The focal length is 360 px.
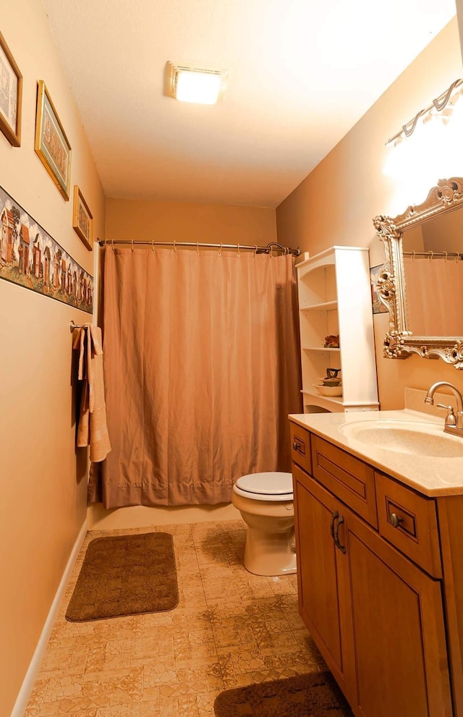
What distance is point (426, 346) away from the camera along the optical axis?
1.51 m

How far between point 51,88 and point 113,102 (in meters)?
0.47

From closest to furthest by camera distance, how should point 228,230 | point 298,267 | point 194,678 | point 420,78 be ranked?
point 194,678 → point 420,78 → point 298,267 → point 228,230

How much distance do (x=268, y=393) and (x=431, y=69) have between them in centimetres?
195

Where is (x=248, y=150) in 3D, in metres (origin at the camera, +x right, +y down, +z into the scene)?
(0.11, -1.34, 2.32)

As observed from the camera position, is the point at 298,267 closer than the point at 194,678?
No

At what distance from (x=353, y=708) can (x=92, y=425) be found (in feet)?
5.24

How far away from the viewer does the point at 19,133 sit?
1.07 meters

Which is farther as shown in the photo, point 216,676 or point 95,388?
point 95,388

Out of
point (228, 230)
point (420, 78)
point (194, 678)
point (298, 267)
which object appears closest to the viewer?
point (194, 678)

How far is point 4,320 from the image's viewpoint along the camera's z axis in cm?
103

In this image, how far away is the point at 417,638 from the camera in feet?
2.52

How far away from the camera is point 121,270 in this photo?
8.23 ft

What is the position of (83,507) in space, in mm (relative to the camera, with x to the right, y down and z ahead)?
(-939, 946, 2283)

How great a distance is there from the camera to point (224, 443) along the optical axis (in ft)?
8.43

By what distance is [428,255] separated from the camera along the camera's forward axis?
1510 millimetres

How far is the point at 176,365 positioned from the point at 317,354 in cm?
98

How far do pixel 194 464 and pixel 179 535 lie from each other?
451mm

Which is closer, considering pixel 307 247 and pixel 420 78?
pixel 420 78

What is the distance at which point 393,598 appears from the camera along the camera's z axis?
0.84 meters

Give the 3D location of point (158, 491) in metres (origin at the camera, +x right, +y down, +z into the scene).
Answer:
(-0.51, 0.92, 2.49)

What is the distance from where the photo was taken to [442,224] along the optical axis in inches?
56.3

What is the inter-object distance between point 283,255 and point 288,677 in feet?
8.72
